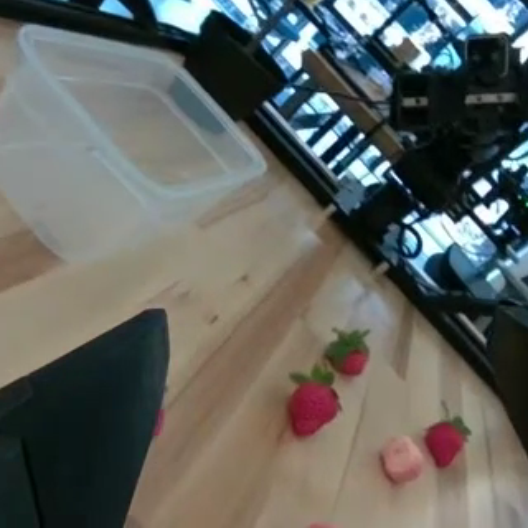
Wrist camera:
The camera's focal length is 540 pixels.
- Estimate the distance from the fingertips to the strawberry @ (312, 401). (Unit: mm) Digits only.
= 265
